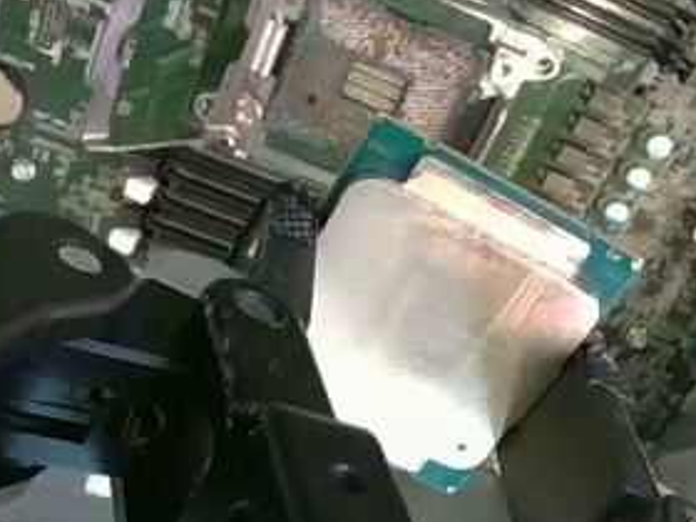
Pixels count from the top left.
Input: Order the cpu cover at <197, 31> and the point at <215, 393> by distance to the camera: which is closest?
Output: The point at <215, 393>.
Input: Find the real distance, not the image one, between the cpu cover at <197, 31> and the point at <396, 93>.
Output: 65 millimetres.
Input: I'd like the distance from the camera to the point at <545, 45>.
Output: 317 millimetres.
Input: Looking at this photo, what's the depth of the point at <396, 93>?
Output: 324 millimetres.
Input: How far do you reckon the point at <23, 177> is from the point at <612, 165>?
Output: 200 millimetres.
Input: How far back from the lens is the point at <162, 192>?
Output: 340 millimetres.
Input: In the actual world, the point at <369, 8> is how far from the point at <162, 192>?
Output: 92 millimetres.
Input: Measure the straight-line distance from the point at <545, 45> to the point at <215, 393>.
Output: 243 millimetres.
